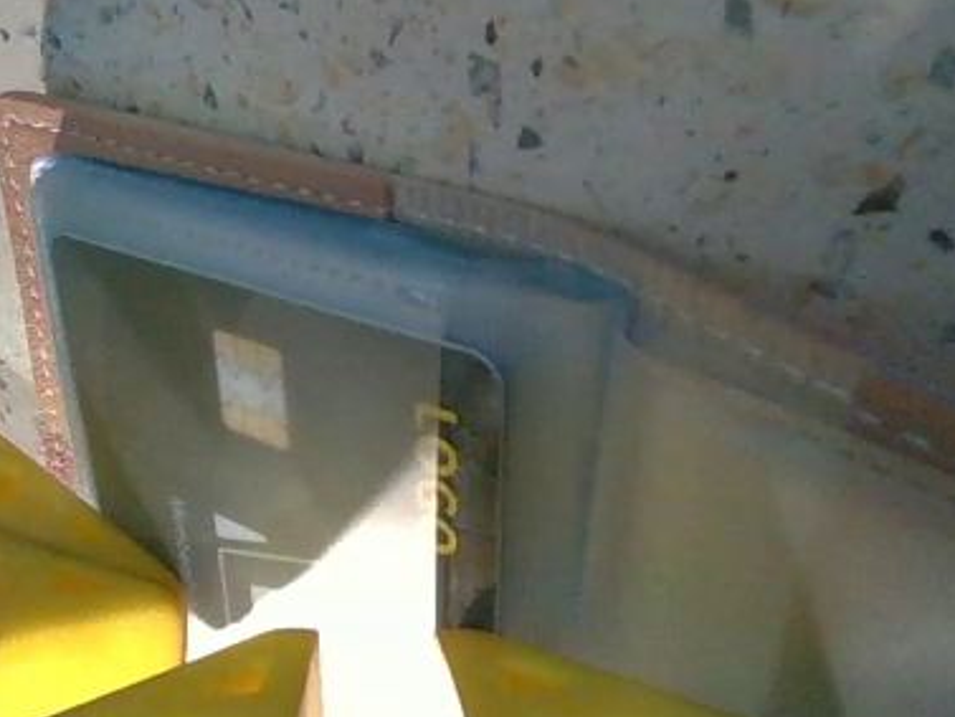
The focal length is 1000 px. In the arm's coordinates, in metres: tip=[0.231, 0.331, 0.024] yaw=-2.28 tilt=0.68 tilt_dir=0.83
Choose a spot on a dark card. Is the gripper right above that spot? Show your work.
Dark card: at (282, 452)
Where the gripper would land: (405, 651)
Error right in the picture ~ -0.014 m
Error up in the picture ~ 0.017 m
Picture right, in the arm's axes = (cos(yaw), sin(yaw)) = (cos(-2.28), sin(-2.28)) = (-0.651, -0.759)
Picture up, in the arm's axes = (-sin(yaw), cos(yaw)) = (0.759, -0.651)
Move = error right * picture right + error up * picture up = -0.014 * (-0.651, -0.759) + 0.017 * (0.759, -0.651) = (0.022, 0.000) m
New position = tip + move = (0.231, 0.331) + (0.022, 0.000) = (0.253, 0.331) m
Length of the move = sqrt(0.022**2 + 0.000**2) = 0.022 m
Lined up (within 0.02 m)? 0.022 >= 0.02, so no
